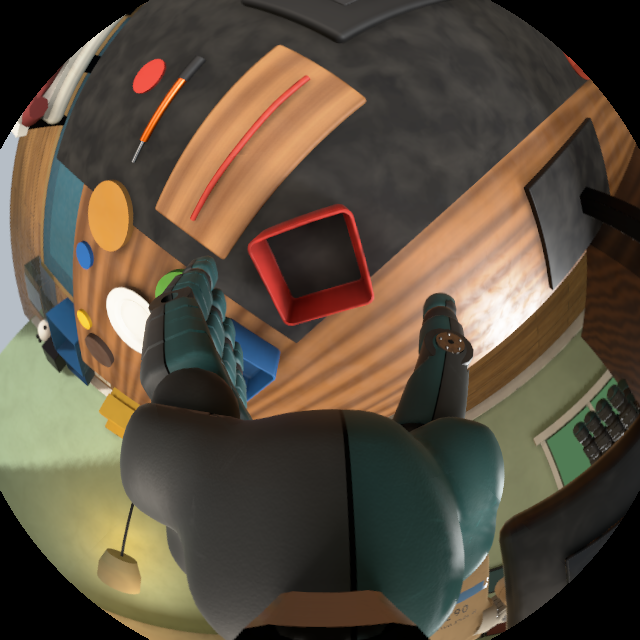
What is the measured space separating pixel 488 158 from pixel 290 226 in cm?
23.2

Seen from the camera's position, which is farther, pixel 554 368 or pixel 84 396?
pixel 84 396

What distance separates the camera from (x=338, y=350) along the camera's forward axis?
300mm

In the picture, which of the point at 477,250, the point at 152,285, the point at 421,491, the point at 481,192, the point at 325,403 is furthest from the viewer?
the point at 325,403

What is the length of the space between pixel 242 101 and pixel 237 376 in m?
0.247

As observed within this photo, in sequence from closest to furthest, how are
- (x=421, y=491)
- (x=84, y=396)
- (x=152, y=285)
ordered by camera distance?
(x=421, y=491), (x=152, y=285), (x=84, y=396)

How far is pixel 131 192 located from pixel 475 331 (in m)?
0.513

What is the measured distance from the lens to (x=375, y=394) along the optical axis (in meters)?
0.363

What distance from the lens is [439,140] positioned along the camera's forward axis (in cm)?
14.0

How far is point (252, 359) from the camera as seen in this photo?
248 mm

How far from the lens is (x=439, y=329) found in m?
0.120

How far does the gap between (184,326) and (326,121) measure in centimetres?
19.6

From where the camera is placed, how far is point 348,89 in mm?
114

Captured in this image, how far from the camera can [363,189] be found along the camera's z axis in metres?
0.178

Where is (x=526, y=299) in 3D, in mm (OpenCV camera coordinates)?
(342, -34, 245)

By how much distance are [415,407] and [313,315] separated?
143 mm

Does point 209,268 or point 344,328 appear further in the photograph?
point 344,328

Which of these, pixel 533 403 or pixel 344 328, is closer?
pixel 344 328

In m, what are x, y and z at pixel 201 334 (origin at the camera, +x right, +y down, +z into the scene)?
(-0.038, 0.005, 0.064)

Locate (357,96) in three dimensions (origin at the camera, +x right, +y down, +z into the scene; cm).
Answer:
(3.3, -19.7, 11.8)

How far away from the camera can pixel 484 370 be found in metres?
1.485

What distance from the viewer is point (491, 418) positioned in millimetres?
1644

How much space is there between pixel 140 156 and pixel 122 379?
509 mm
